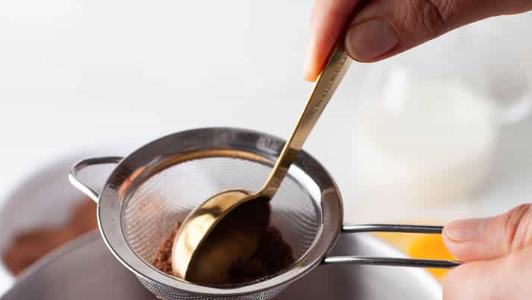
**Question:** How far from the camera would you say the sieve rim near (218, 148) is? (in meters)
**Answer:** 0.530m.

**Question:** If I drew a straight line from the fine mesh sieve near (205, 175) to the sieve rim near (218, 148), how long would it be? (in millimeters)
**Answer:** 13mm.

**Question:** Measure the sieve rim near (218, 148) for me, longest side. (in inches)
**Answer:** 3.5in.

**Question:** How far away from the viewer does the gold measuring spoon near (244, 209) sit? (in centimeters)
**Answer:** 50.7cm.

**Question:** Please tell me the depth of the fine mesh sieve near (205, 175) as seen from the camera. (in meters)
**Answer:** 0.536m.

